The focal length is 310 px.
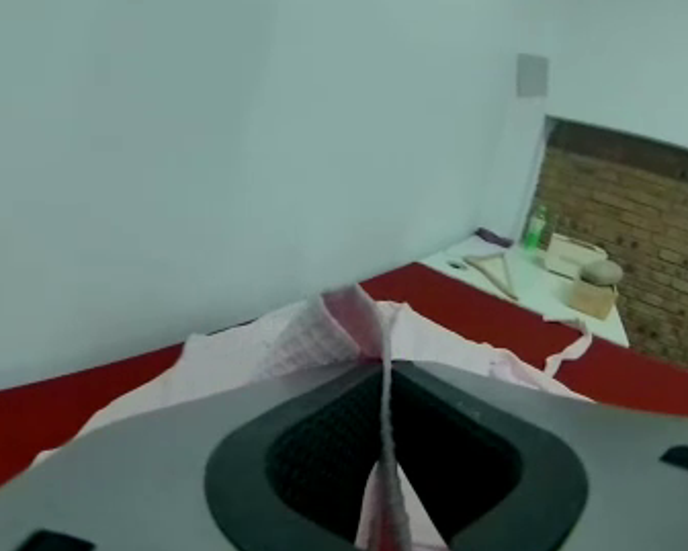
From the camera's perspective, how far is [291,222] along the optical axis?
48.9 centimetres

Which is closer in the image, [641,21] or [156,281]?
[156,281]

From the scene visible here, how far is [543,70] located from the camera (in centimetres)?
98.5

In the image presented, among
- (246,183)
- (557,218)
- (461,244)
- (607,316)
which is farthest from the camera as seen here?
(557,218)

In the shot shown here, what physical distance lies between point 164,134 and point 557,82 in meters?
1.573

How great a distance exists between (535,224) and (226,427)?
1450 mm

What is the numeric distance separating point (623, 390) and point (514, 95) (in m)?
1.308

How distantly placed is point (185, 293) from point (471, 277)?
0.714 metres

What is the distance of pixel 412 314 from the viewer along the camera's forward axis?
1.823ft

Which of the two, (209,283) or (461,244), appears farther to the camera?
(461,244)

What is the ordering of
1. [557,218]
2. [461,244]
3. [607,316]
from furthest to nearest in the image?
[557,218], [461,244], [607,316]

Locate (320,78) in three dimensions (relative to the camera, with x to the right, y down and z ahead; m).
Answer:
(-0.041, -0.289, 0.400)

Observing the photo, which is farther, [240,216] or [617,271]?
[617,271]

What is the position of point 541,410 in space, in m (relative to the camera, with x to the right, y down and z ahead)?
(0.051, 0.038, 0.072)

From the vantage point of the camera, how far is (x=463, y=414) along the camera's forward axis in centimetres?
7.7

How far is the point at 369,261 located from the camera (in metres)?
0.719

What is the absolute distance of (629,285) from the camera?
3.899ft

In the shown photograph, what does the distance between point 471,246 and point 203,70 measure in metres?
1.062

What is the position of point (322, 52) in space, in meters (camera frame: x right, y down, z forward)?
(-0.039, -0.323, 0.379)

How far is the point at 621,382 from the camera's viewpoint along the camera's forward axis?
1.504 feet

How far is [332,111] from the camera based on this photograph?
44.8 cm

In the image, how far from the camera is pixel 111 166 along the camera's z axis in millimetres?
269

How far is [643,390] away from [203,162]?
822 mm
